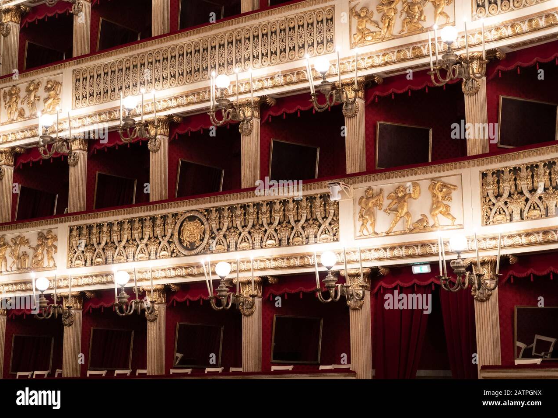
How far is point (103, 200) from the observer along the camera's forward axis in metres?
17.9

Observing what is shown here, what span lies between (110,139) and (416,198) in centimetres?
660

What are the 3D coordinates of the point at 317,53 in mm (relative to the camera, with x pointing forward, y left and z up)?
(14820, -605, 2466)

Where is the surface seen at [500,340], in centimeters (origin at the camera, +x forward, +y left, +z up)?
(1259, -299, -178)

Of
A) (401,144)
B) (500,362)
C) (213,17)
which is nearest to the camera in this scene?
(500,362)

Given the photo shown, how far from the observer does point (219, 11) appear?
1823 centimetres

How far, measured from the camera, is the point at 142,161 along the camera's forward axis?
18.8 m

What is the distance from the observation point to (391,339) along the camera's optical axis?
1345 centimetres

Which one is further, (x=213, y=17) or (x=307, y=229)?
(x=213, y=17)

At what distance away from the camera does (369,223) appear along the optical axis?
44.9ft

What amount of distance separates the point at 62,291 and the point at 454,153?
7.31 metres

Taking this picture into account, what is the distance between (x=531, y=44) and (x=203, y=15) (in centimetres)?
709

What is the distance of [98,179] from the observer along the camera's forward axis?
58.5ft

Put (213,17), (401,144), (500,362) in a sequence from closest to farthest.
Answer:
1. (500,362)
2. (401,144)
3. (213,17)

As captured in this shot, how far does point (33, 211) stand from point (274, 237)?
672 centimetres

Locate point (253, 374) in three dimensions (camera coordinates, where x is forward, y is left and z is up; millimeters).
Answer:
(13875, 384, -2459)

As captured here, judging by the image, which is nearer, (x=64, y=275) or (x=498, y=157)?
(x=498, y=157)

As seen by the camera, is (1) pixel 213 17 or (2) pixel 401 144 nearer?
(2) pixel 401 144

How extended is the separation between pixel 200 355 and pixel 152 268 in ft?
5.91

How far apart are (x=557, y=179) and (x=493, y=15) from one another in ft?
8.98

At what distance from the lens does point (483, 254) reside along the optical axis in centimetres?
1268

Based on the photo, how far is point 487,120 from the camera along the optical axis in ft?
43.9

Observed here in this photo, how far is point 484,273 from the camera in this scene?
12649 mm
